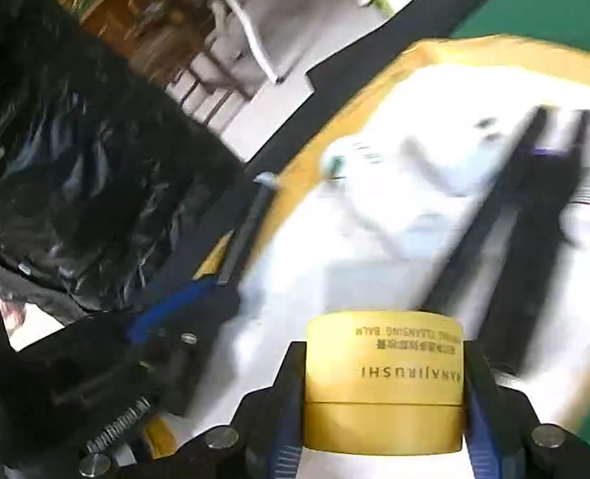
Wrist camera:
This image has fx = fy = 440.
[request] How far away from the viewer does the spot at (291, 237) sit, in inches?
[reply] The depth is 10.0 inches.
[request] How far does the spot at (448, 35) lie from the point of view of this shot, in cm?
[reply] Maybe 29.2 centimeters.
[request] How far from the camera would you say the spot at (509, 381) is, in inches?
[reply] Depth: 6.2 inches.
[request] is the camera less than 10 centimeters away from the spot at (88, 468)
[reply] Yes
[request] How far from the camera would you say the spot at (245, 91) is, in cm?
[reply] 200.0 centimeters, roughly.
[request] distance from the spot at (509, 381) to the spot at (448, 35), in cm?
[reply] Just about 25.5 centimeters.
